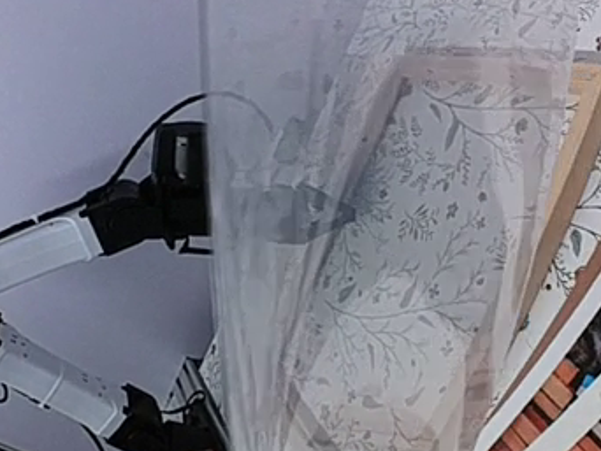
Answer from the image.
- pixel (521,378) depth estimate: 422mm
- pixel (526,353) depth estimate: 427mm
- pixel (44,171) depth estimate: 830mm
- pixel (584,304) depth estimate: 397mm
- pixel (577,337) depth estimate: 391mm
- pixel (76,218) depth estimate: 606mm
